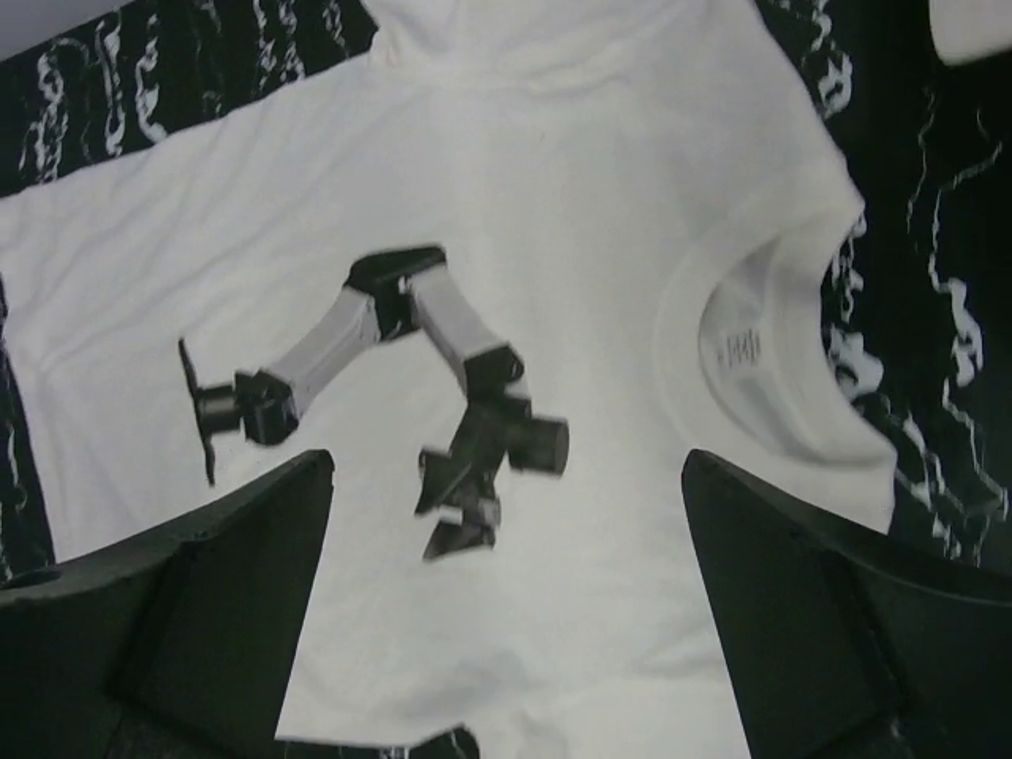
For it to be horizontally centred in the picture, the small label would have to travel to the left.
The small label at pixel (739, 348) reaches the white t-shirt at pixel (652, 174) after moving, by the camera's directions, 4.7 cm left, 10.1 cm up and 1.0 cm forward.
